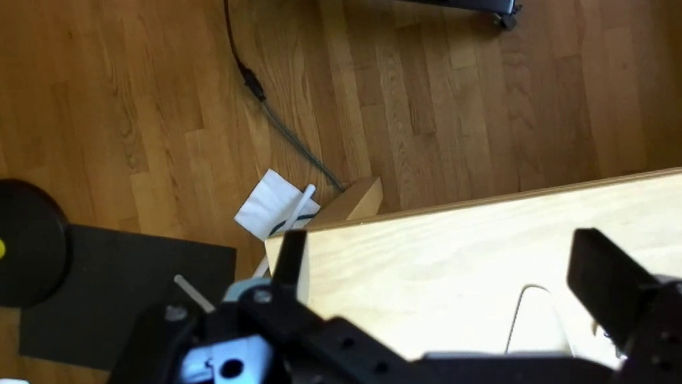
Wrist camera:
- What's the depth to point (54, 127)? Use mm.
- 1317 mm
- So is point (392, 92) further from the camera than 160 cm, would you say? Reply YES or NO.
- NO
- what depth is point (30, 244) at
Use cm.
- 131.3 cm
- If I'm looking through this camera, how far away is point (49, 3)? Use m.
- 1.276 m
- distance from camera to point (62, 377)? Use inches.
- 54.4 in
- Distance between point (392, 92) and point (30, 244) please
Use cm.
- 103.3 cm
